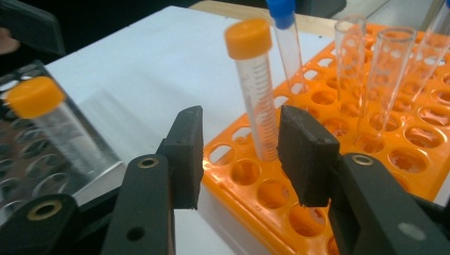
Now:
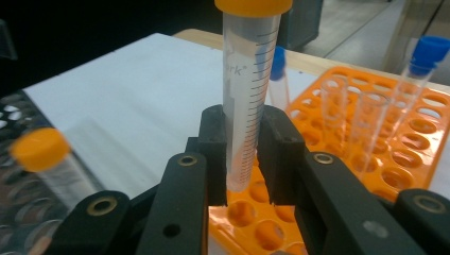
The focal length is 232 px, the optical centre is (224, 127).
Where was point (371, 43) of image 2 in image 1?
[407, 11]
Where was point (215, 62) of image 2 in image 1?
hidden
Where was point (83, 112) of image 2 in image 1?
[98, 84]
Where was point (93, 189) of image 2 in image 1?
[94, 145]
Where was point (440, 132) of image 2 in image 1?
out of view
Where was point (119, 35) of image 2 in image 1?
[134, 12]
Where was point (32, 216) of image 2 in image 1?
[40, 170]
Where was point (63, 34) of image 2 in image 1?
[80, 12]
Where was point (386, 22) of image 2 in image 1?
out of view
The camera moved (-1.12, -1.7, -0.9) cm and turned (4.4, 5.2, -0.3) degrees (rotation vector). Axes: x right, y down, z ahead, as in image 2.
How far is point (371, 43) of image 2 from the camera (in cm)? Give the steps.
Same point in image 1: (407, 11)
Lens distortion: small
Corrected for the turn = (407, 11) rotated by (-4.4, -5.2, 0.3) degrees = (370, 40)
Parallax in y = 40 - 43 = -3 px, too small to triangulate
Estimated depth: about 187.7 cm
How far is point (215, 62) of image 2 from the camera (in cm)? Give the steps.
Same point in image 1: hidden, so can't triangulate
Estimated depth: about 43.3 cm
